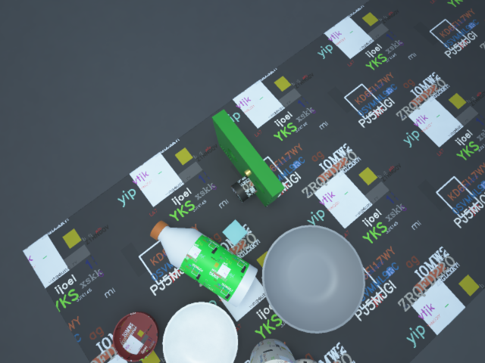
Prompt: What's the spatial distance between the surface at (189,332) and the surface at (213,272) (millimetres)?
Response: 123 millimetres.

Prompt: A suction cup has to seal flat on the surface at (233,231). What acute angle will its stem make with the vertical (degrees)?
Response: 0°.

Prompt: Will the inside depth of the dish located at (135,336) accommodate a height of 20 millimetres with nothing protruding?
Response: No.

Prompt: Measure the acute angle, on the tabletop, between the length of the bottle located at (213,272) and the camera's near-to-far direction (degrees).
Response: 57°.

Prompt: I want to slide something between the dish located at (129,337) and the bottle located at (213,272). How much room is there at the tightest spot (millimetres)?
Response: 87 millimetres.

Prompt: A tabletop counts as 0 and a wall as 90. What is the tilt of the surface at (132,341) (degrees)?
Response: 0°.

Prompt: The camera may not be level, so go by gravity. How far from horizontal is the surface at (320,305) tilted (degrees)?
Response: 32°.

